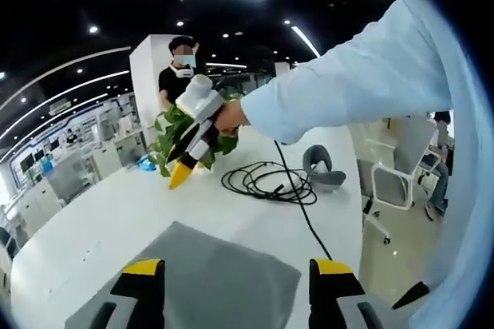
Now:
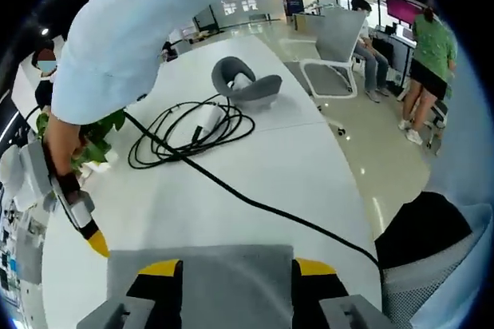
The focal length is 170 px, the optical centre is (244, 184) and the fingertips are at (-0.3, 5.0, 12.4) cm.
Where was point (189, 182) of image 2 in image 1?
[261, 214]
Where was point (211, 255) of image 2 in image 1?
[252, 255]
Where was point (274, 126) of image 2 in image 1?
[328, 206]
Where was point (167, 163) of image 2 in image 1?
[251, 196]
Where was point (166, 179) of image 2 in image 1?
[246, 205]
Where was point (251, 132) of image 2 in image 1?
[312, 203]
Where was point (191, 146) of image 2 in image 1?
[271, 194]
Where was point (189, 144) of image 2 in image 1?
[271, 192]
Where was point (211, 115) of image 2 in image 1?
[292, 181]
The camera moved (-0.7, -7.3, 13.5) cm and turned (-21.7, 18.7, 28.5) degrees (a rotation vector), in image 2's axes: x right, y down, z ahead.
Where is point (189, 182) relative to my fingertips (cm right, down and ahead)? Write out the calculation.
Same point in image 1: (261, 214)
Lens distortion: small
Corrected for the turn = (261, 214) rotated by (21.7, -18.7, -28.5) degrees = (203, 153)
Parallax in y = 153 - 182 = -29 px
Pixels from centre = 153 - 184 = -31 px
Depth = (focal length × move down - pixels from centre × move ahead) / parallax = (170 × (-7.3) - (-31) × 13.5) / (-29) = (-1241 - (-418.5)) / (-29) = -822.5 / (-29) = 28.4 cm
Right of the camera ≈ -9.5 cm
Down from the camera ≈ -0.4 cm
Offset = (right, down, depth) - fingertips = (-9.5, -0.4, 28.4) - (-0.3, 5.0, 12.4) = (-9.2, -5.4, 16.0) cm
If I closed now, would that point be between the fingertips? no
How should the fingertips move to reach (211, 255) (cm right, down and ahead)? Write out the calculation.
Same point in image 1: (252, 255)
Lens distortion: small
Corrected for the turn = (252, 255) rotated by (21.7, -18.7, -28.5) degrees = (215, 191)
Parallax in y = 191 - 255 = -64 px
Pixels from centre = 191 - 184 = 7 px
Depth = (focal length × move down - pixels from centre × move ahead) / parallax = (170 × (-7.3) - 7 × 13.5) / (-64) = (-1241 - 94.5) / (-64) = -1335.5 / (-64) = 20.9 cm
Right of the camera ≈ -4.3 cm
Down from the camera ≈ 9.3 cm
Offset = (right, down, depth) - fingertips = (-4.3, 9.3, 20.9) - (-0.3, 5.0, 12.4) = (-4.0, 4.3, 8.5) cm
If I closed now, would that point be between the fingertips? no
